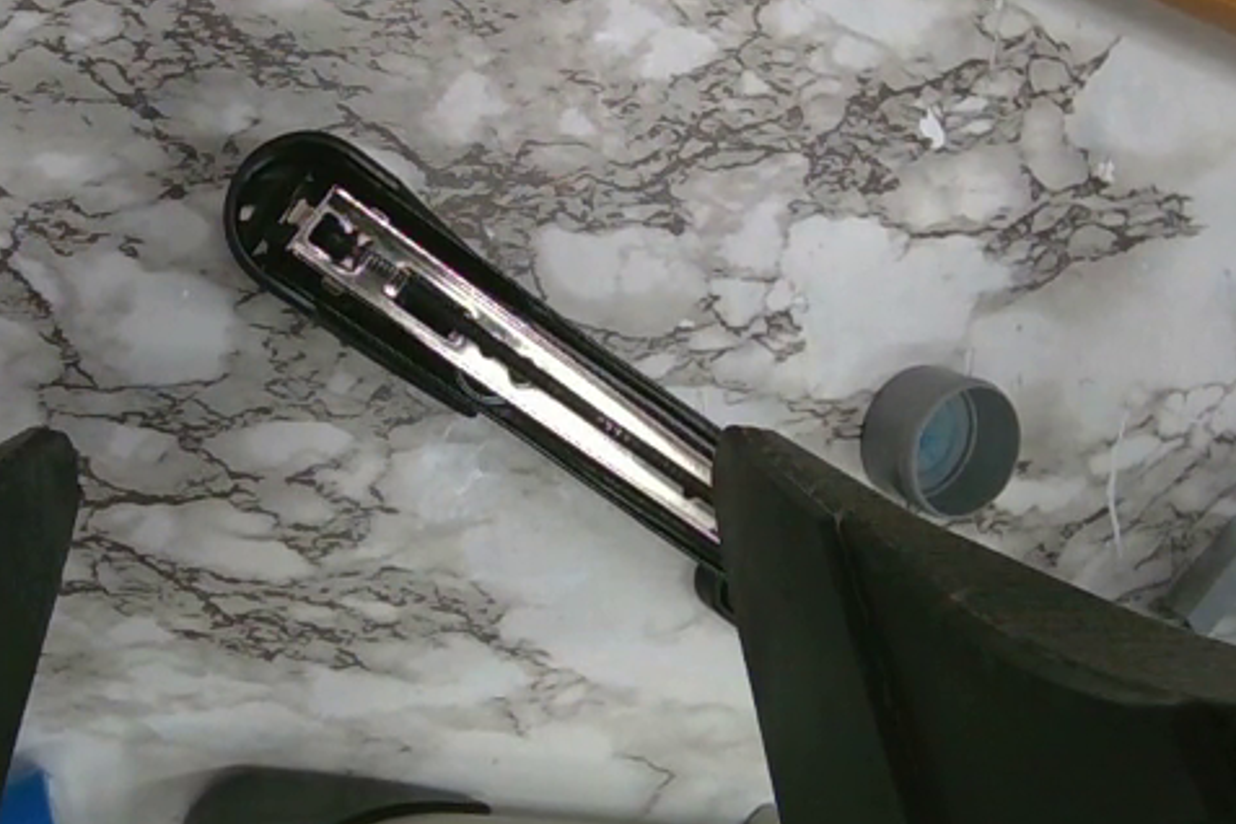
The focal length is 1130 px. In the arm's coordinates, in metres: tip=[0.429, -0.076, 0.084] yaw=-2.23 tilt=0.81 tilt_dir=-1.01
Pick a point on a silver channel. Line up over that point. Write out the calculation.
Silver channel: at (392, 257)
Spot straight below the gripper: (288, 370)
Error right in the image ≈ 0.015 m
Error up in the image ≈ 0.022 m
Image right, in the arm's axes = (cos(yaw), sin(yaw)) = (cos(-2.23), sin(-2.23)) = (-0.612, -0.790)
Image up, in the arm's axes = (-sin(yaw), cos(yaw)) = (0.790, -0.612)
Move = error right × image right + error up × image up = 0.015 × (-0.612, -0.790) + 0.022 × (0.790, -0.612) = (0.008, -0.025) m
Goal = tip + move = (0.429, -0.076) + (0.008, -0.025) = (0.437, -0.101) m
Length of the move = √(0.008² + (-0.025)²) = 0.026 m
Lined up to begin with (within 0.02 m)? 0.026 ≥ 0.02, so no
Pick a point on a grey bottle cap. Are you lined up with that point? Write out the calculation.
Grey bottle cap: at (941, 428)
Spot straight below the gripper: (288, 370)
Error right in the image ≈ 0.155 m
Error up in the image ≈ -0.023 m
Image right, in the arm's axes = (cos(yaw), sin(yaw)) = (cos(-2.23), sin(-2.23)) = (-0.612, -0.790)
Image up, in the arm's axes = (-sin(yaw), cos(yaw)) = (0.790, -0.612)
Move = error right × image right + error up × image up = 0.155 × (-0.612, -0.790) + (-0.023) × (0.790, -0.612) = (-0.113, -0.108) m
Goal = tip + move = (0.429, -0.076) + (-0.113, -0.108) = (0.316, -0.184) m
Length of the move = √((-0.113)² + (-0.108)²) = 0.156 m
Lined up (within 0.02 m)? 0.156 ≥ 0.02, so no
